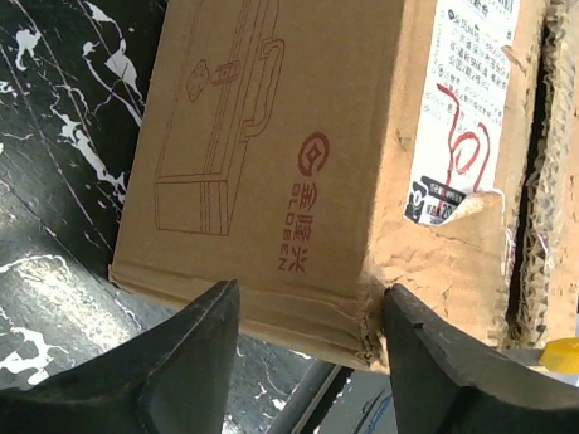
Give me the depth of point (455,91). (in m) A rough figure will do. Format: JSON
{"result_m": 0.16}

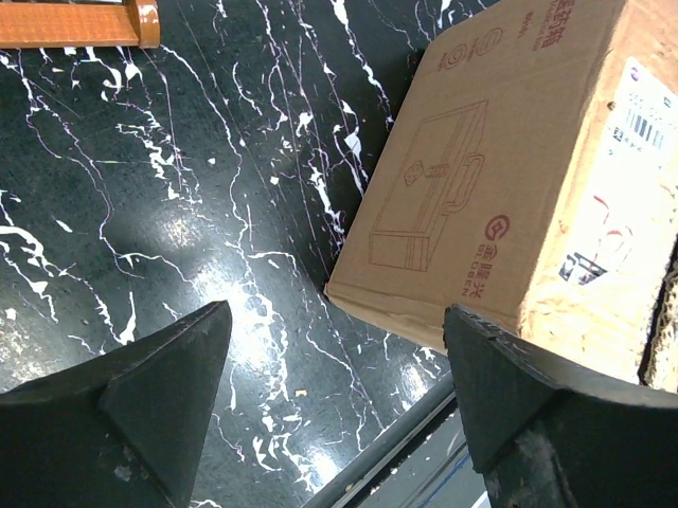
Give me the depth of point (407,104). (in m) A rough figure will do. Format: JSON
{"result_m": 0.36}

